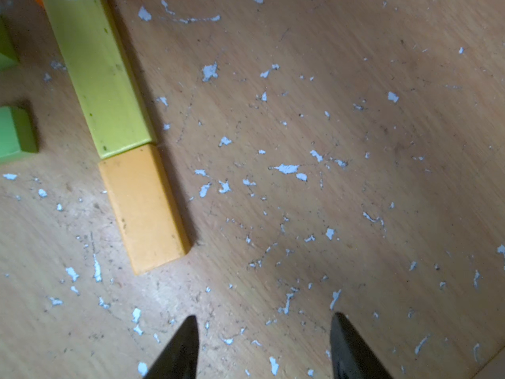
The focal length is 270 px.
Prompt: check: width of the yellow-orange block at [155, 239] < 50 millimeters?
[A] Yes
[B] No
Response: A

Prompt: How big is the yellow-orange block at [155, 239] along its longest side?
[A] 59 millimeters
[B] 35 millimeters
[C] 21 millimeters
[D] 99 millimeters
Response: A

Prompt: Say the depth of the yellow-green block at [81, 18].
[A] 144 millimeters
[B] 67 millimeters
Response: A

